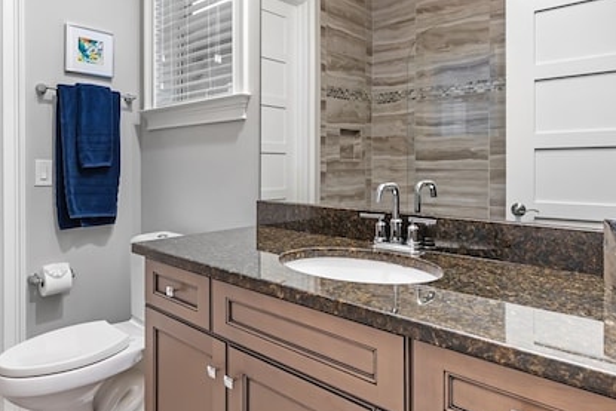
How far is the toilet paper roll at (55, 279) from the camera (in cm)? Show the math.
Edge pixels: (39, 275), (74, 275)
Actual size ≈ 15.9 cm
Size in pixels = 74 − 39 = 35 px
Focal length ≈ 460 px
Distance from the camera = focal length × actual size / size in pixels = 460 × 15.9 / 35 = 209.0 cm
